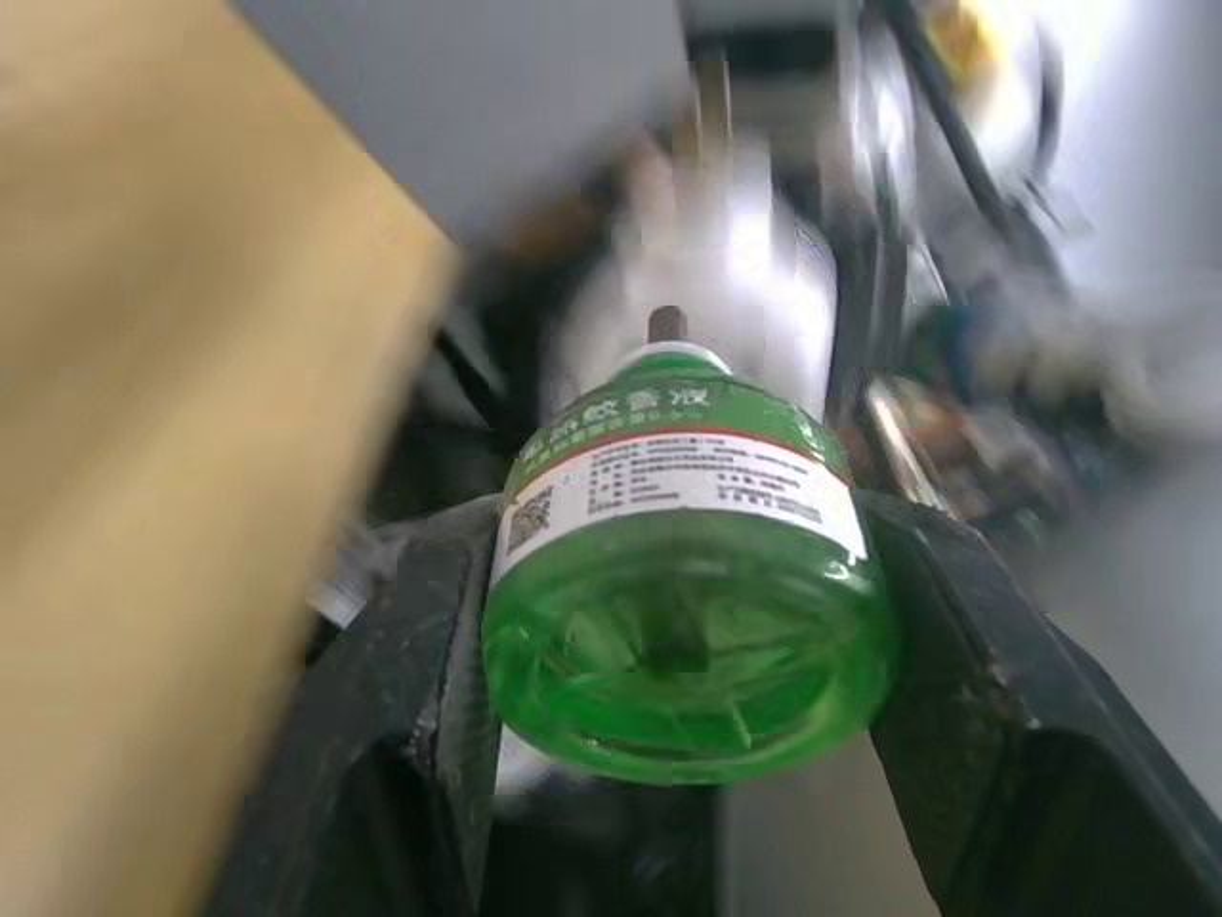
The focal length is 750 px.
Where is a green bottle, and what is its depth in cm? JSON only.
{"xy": [676, 575], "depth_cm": 6.7}
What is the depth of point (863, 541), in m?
0.073
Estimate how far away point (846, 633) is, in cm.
7.0
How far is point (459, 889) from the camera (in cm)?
6.3
